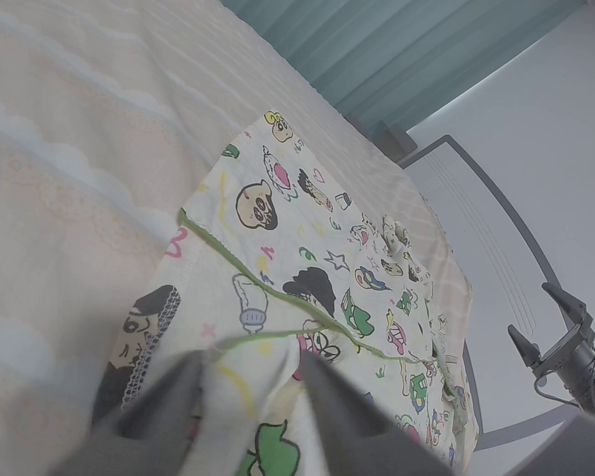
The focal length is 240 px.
In this image, the depth of the surface at (x=292, y=319) is roughly 0.14 meters.
The surface at (x=340, y=22) is at a depth of 1.03 meters.
The surface at (x=233, y=78) is farther from the camera than the surface at (x=225, y=334) by 0.19 meters.
Measured point to point, the surface at (x=225, y=334) and the surface at (x=38, y=290) are 0.08 meters apart.
The surface at (x=352, y=106) appears at a camera distance of 1.47 meters.
The 3D distance between the surface at (x=352, y=106) and the surface at (x=340, y=22) comes to 0.55 meters.
